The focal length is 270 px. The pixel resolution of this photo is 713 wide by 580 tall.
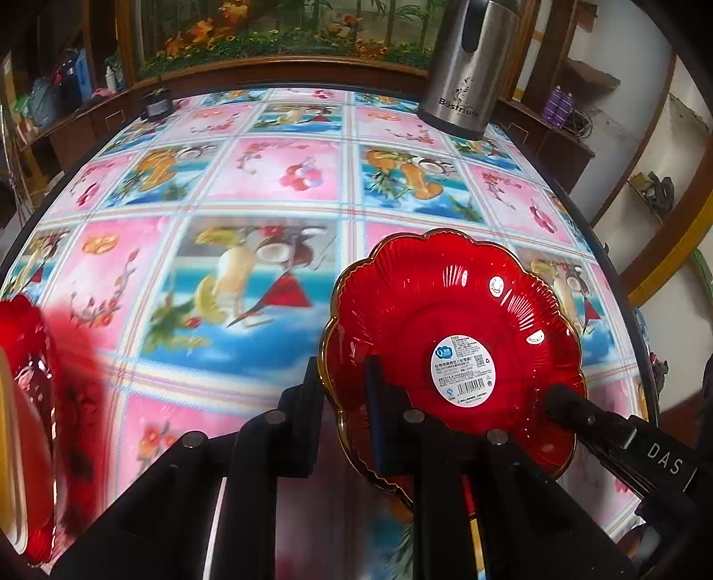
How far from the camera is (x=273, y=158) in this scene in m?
0.265

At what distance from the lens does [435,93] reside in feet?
1.111

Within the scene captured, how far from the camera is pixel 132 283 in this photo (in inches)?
6.45

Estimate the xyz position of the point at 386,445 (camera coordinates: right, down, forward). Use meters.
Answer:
(0.012, 0.044, 0.069)

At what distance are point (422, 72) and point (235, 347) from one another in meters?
1.283

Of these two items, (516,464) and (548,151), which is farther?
(548,151)

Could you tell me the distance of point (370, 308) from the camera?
147 millimetres

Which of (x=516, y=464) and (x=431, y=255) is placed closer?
(x=516, y=464)

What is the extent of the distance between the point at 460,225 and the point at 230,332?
0.693 feet

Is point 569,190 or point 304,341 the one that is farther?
point 569,190

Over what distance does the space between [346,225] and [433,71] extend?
0.352 m

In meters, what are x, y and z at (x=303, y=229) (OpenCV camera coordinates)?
(-0.030, -0.048, 0.206)

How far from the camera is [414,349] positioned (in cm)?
14.6

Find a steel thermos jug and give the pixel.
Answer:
(468, 67)

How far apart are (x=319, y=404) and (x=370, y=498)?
0.231ft

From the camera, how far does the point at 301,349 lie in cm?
15.4

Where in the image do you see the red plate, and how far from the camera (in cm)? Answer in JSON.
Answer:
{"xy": [450, 339], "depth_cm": 15.1}

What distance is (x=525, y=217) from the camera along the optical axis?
26.3 cm

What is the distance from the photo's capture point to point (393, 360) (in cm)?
14.2
